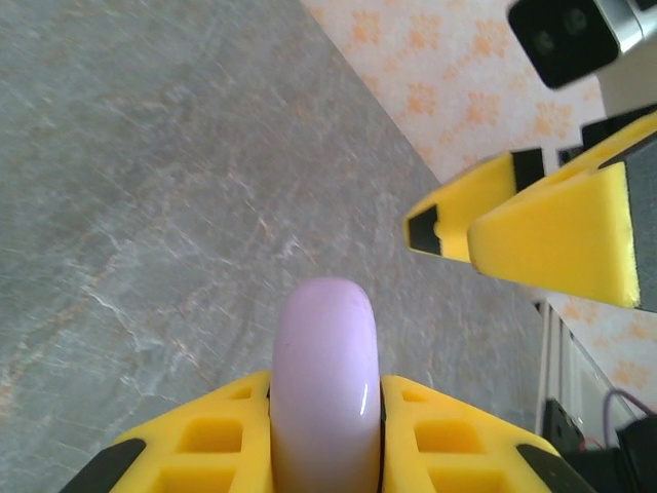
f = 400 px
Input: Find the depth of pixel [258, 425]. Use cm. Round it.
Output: 7
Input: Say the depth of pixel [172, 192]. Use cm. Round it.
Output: 28
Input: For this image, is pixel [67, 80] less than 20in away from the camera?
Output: Yes
